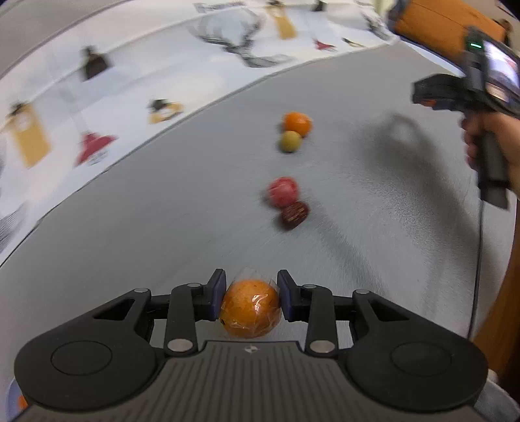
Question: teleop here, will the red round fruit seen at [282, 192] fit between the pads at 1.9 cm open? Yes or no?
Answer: No

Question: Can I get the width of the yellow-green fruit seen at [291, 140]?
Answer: 2.7 cm

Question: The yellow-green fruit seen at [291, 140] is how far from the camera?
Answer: 28.6 cm

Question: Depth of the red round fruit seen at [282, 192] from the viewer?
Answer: 23.1 cm

